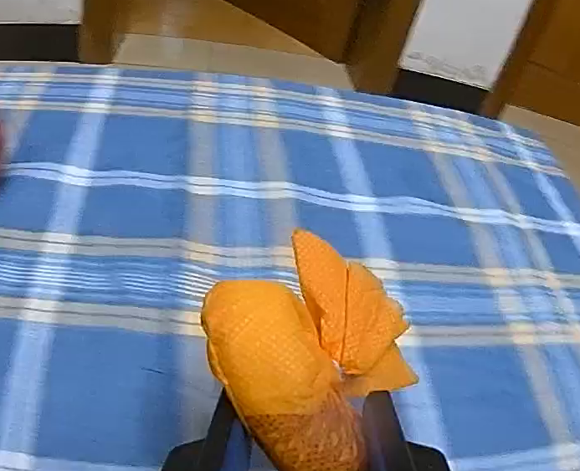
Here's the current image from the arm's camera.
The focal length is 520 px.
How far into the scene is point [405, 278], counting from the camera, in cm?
24.2 cm
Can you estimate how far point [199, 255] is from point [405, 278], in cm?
9.7 cm
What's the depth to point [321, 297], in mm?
130 mm
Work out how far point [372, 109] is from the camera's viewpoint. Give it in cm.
35.6 cm
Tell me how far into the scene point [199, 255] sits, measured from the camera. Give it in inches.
8.8 in
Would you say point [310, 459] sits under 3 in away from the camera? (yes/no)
no
